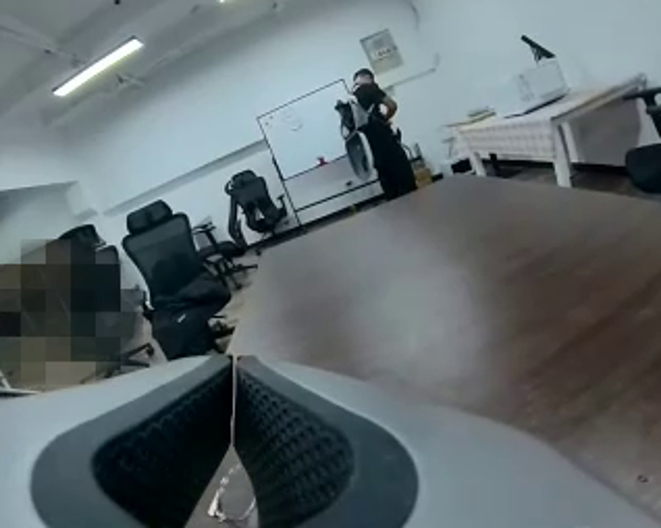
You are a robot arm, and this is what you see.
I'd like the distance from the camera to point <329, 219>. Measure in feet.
14.2
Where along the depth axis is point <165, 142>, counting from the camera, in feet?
12.5
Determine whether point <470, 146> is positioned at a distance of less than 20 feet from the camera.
yes
